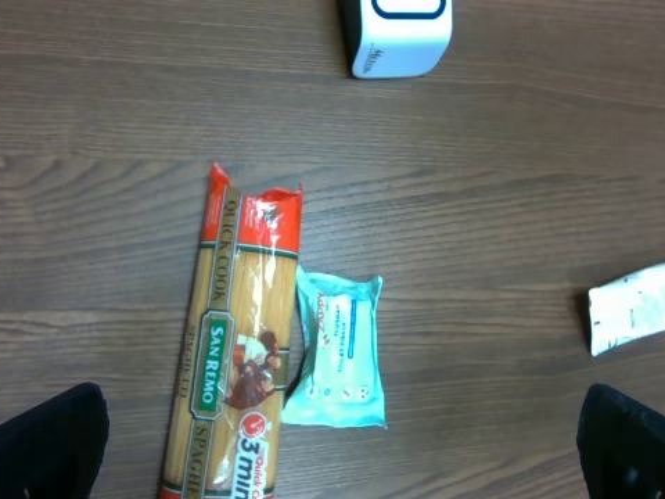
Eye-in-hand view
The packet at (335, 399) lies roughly 27.8 centimeters from the fingertips.
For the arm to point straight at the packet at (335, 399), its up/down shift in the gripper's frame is 19.3 centimeters down.
